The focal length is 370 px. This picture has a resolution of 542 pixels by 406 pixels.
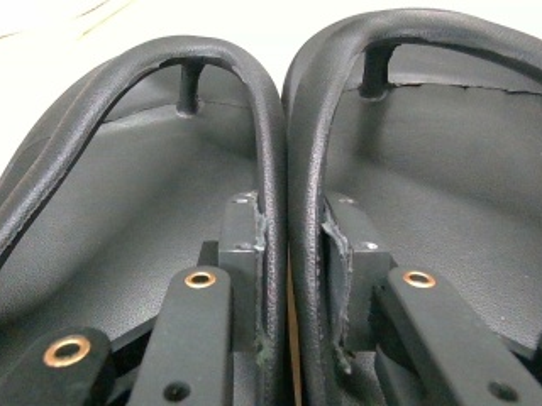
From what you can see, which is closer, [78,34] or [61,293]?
[61,293]

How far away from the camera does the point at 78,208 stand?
177 mm

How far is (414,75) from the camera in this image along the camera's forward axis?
0.694ft

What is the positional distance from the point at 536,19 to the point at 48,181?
1.092ft

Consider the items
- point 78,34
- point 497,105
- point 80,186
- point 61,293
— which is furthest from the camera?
point 78,34

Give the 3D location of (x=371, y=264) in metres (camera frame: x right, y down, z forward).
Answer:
(0.021, 0.013, 0.079)

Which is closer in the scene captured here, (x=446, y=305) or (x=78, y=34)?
(x=446, y=305)

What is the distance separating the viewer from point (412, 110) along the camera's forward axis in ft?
0.663

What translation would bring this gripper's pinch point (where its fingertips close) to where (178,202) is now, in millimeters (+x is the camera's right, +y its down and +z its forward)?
(-50, -7, 67)

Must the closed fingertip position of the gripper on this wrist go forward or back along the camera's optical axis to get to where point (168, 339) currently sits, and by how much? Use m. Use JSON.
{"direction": "back", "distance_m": 0.056}

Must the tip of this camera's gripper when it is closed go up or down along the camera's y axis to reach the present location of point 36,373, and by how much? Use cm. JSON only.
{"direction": "down", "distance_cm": 1.9}

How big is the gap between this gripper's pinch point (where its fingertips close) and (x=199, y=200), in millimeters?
78

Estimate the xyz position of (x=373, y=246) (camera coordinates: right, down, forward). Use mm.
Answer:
(22, 9, 81)

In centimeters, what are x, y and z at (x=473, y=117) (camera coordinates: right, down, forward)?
(10.8, -4.6, 19.9)

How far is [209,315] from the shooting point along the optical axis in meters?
0.063

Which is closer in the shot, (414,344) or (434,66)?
(414,344)

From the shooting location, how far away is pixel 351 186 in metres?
0.177

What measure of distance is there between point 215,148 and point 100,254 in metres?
0.077

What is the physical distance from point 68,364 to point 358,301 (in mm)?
56

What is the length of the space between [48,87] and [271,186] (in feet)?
0.897

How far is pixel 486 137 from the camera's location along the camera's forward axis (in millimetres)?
192

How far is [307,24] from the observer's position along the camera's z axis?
0.981 ft

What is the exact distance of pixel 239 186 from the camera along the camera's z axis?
0.589ft

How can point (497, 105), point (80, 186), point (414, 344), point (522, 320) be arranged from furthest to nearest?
1. point (497, 105)
2. point (80, 186)
3. point (522, 320)
4. point (414, 344)

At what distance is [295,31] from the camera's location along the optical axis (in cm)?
29.5

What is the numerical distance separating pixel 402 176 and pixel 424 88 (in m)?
0.062
